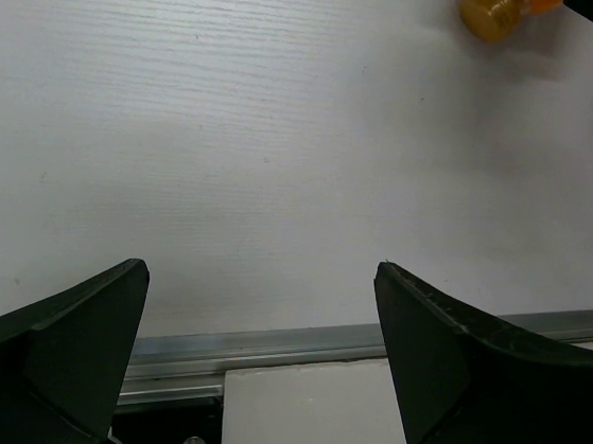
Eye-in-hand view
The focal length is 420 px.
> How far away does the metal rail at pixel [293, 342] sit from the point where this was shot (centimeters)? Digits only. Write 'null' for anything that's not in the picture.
33.6
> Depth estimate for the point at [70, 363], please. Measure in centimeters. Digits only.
9.3
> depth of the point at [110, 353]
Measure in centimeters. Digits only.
11.6
